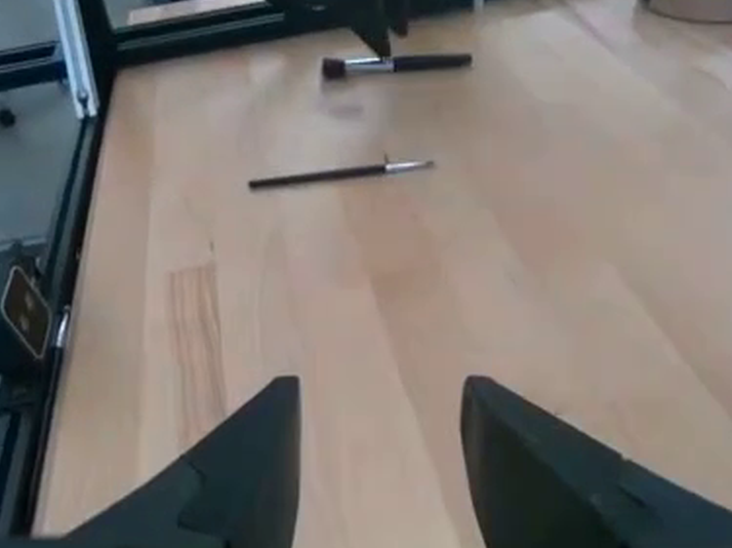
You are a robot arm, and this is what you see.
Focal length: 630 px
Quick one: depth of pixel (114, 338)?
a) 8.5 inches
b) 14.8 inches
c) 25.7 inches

b

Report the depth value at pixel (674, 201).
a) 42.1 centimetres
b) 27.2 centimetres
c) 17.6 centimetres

a

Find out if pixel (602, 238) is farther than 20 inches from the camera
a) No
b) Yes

a

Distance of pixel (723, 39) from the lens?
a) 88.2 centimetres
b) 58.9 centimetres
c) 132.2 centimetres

b

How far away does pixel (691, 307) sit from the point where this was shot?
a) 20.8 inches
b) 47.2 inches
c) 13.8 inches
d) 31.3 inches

c

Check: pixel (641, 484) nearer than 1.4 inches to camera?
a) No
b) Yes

a

